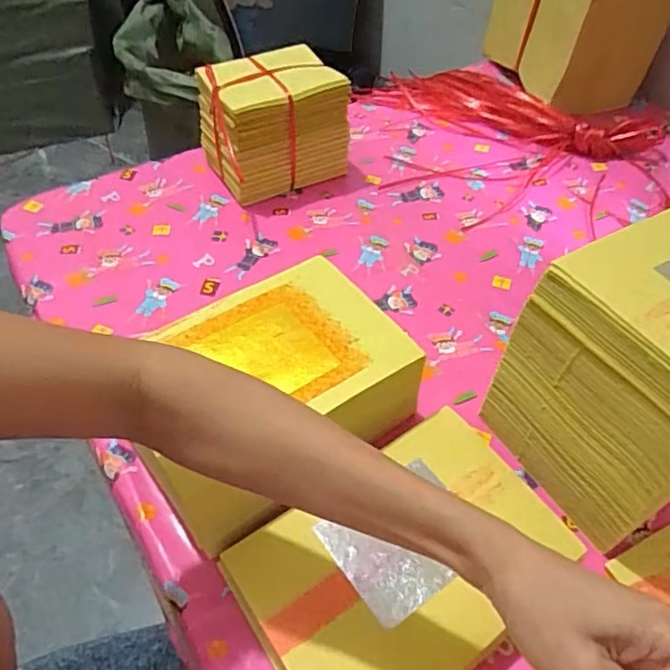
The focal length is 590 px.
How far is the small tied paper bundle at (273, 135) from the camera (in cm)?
77.1
